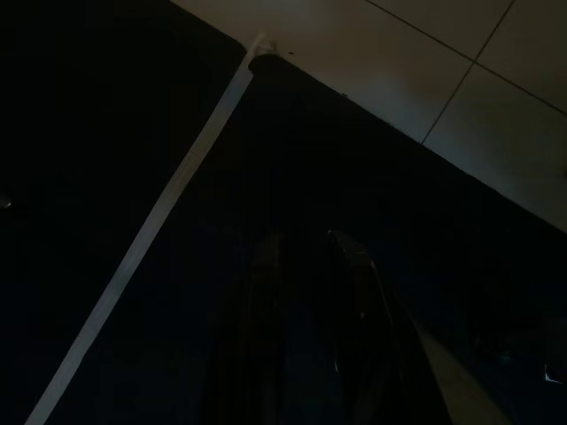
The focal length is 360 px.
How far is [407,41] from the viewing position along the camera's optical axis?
659mm

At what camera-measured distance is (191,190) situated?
0.68 m

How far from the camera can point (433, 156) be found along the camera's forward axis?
656 millimetres

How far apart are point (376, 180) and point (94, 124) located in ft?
1.83

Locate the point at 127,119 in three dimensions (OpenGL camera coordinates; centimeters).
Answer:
(-30.5, 18.7, -68.5)

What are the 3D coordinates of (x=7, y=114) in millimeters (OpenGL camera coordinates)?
(-551, 200, -697)

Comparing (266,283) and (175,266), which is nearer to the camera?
(266,283)

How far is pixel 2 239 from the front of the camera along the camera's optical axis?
69.5 centimetres

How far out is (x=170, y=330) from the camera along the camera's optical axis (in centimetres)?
67.9

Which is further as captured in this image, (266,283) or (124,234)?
(124,234)

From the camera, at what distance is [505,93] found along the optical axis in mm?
650

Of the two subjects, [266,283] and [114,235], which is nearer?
[266,283]

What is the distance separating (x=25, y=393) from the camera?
0.68 m

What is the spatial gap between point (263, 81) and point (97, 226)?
16.76 inches

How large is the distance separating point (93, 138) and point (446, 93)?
2.237 feet

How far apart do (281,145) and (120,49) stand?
1.218ft

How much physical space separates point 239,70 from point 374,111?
10.50 inches

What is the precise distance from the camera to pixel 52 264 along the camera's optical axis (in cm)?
69.0

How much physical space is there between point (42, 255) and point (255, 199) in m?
0.44

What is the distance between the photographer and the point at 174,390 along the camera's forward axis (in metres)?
0.68

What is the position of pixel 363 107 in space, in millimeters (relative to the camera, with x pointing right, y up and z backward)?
(150, 201, -662)
